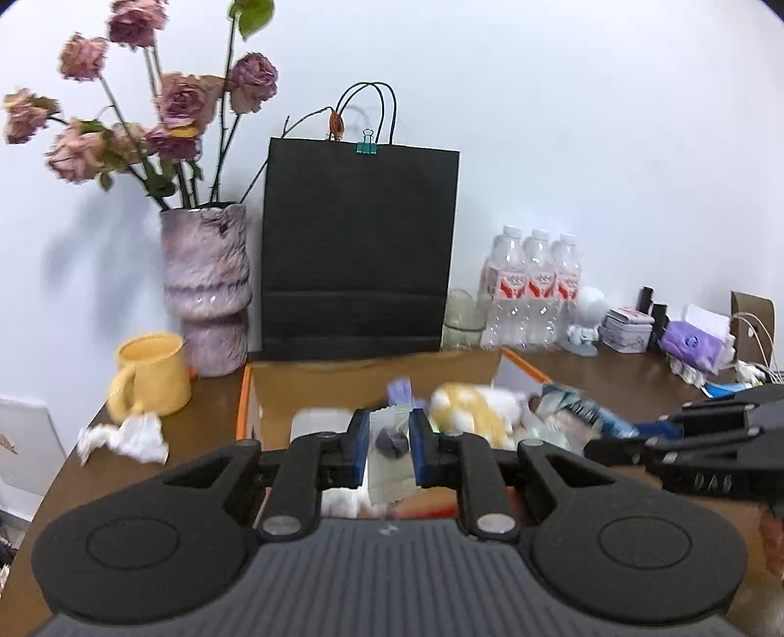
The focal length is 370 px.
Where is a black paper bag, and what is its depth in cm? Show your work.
Pixel: (357, 244)
Endpoints: (262, 246), (451, 259)
Size in pixels = √((451 - 262)² + (259 - 246)²) = 189 px
Physical size ≈ 25.1 cm
Distance = focal length × physical size / size in pixels = 370 × 25.1 / 189 = 49.1 cm
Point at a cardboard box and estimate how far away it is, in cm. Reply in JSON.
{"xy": [373, 377], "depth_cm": 43.2}
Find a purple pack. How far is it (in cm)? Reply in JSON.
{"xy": [691, 343], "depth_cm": 54.4}
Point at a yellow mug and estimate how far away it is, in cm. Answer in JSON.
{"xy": [152, 373], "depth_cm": 36.1}
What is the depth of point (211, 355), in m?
0.475
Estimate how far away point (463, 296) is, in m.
0.635
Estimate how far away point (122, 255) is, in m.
0.494
